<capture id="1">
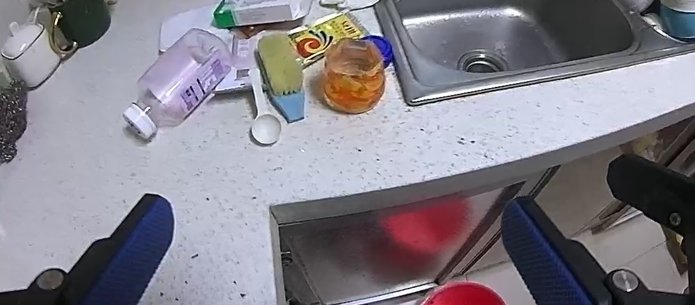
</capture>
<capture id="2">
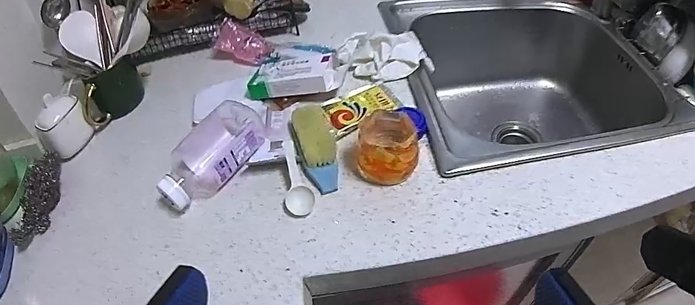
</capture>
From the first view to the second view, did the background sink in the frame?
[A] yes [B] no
[A]
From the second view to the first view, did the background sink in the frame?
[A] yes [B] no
[B]
